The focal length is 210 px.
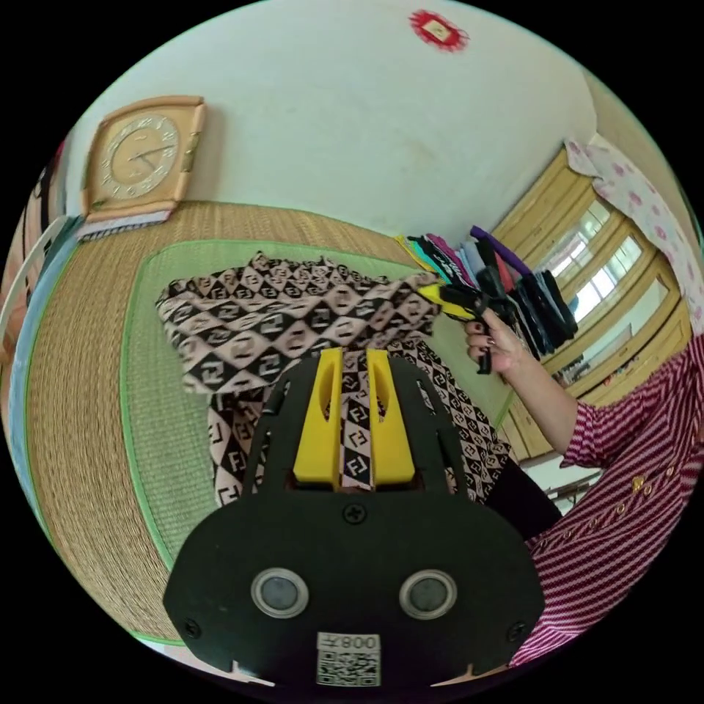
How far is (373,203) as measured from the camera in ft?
2.727

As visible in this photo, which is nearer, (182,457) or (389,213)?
(182,457)

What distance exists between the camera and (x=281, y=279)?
1.425 ft

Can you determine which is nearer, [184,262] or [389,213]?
[184,262]

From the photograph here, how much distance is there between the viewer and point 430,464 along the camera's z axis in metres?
0.065

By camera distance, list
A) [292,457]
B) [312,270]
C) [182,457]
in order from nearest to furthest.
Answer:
[292,457], [182,457], [312,270]

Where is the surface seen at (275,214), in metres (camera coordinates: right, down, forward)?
(-0.287, -0.515, 0.600)

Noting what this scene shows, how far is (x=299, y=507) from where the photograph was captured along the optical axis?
48mm

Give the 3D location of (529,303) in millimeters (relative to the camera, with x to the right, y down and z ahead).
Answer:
(986, -319, 906)

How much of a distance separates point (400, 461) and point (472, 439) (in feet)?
1.539

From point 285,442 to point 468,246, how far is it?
145.9 cm

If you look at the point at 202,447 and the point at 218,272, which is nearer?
the point at 202,447

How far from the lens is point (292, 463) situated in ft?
0.216

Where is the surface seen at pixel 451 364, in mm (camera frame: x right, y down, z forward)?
(290, 16, 594)

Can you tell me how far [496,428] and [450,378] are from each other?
0.773ft

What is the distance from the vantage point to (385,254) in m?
0.836

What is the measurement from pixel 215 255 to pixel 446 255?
3.155 feet

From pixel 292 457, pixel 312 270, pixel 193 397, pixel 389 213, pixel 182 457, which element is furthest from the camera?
pixel 389 213

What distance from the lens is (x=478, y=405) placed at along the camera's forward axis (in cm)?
54.5

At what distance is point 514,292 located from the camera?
0.965 m

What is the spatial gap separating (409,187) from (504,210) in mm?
1103

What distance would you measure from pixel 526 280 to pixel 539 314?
21.1 cm

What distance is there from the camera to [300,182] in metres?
0.609
